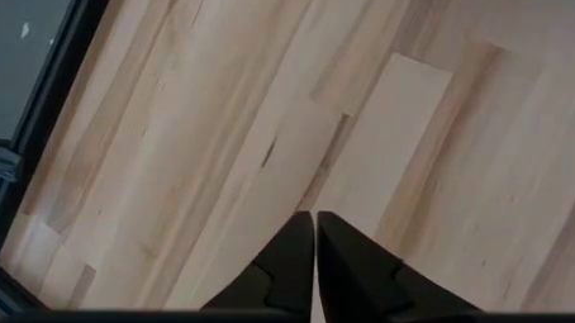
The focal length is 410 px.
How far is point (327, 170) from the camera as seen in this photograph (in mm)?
285

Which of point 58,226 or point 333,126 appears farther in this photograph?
point 58,226

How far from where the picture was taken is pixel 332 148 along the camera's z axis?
285 millimetres

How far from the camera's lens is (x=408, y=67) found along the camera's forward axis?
27.4 centimetres

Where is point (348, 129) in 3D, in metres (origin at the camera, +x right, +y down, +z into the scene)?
(0.042, -0.022, 0.283)

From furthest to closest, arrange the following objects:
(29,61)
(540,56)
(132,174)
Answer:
(29,61)
(132,174)
(540,56)

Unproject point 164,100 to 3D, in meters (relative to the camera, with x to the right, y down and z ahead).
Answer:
(-0.102, -0.050, 0.336)

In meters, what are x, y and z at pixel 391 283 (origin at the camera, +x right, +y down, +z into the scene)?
(0.017, 0.020, 0.067)

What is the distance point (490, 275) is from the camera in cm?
24.7

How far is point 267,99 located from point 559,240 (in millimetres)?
206

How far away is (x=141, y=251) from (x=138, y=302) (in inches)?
1.58

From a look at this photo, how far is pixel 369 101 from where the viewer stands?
0.919 ft

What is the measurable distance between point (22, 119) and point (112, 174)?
10.1 cm

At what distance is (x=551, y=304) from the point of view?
0.773 feet

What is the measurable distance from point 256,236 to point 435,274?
0.403ft

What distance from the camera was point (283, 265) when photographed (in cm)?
7.4

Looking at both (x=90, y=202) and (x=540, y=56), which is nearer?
(x=540, y=56)

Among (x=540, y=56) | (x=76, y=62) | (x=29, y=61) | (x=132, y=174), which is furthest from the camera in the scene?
(x=29, y=61)

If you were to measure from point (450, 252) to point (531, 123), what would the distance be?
92mm

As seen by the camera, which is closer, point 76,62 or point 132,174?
point 132,174

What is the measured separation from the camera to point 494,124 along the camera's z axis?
9.96 inches

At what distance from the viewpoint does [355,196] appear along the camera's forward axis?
0.28m

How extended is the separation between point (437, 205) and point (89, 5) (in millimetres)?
331
